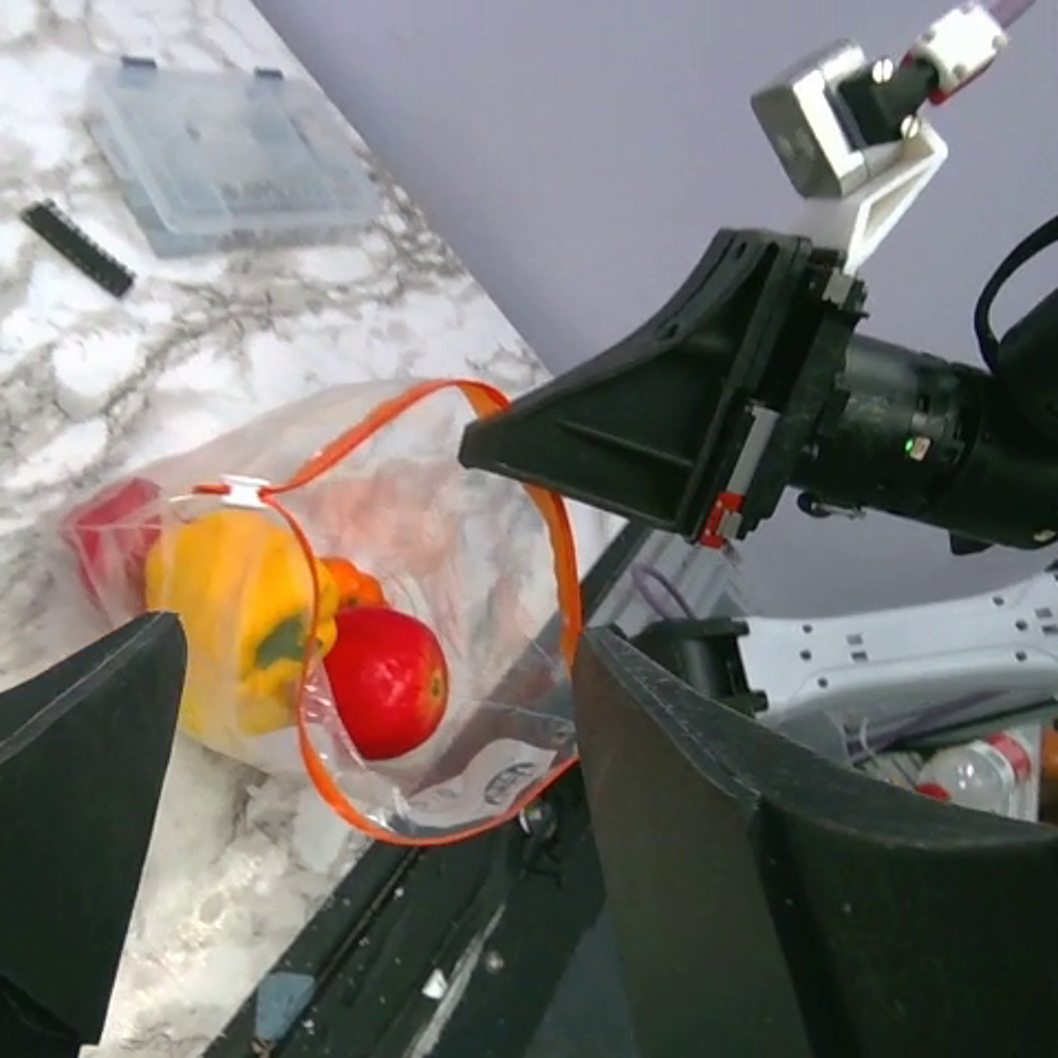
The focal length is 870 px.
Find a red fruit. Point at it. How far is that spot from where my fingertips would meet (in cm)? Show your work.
Where the fingertips would meet: at (370, 648), depth ≈ 14.9 cm
Red fruit: at (389, 677), depth ≈ 40.1 cm
Ahead = object depth - fingertip depth = 40.1 - 14.9 = 25.2 cm
Right of the fingertips ≈ -0.2 cm
Down from the fingertips ≈ 4.5 cm
Straight-line distance = √(ahead² + right² + down²) = √(25.2² + (-0.2)² + 4.5²) = 25.6 cm
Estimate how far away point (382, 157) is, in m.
0.83
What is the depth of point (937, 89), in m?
0.25
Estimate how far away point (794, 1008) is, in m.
0.07
